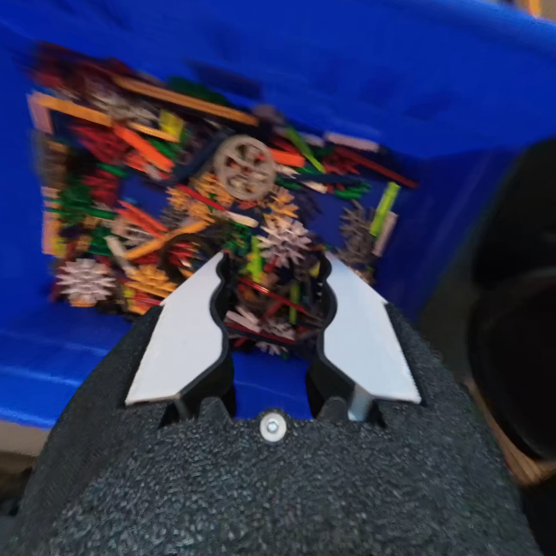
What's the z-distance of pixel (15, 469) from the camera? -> 60.6 cm.
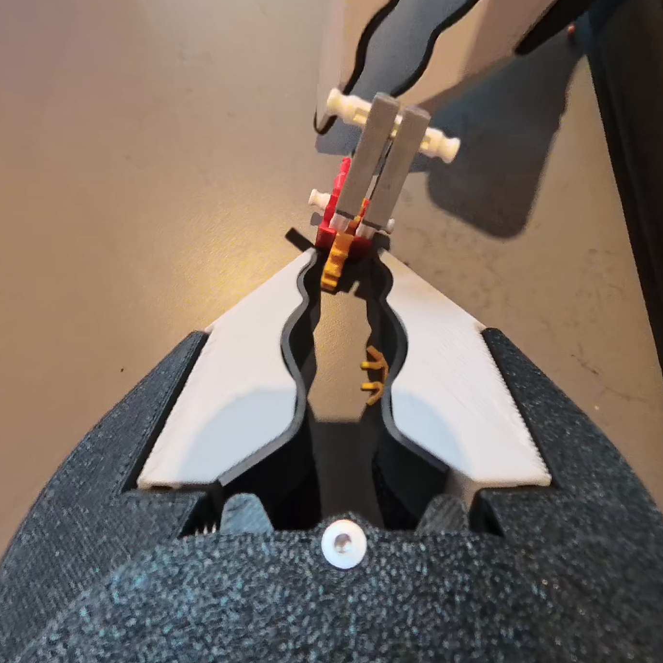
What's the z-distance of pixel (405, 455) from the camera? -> 7.1 cm.
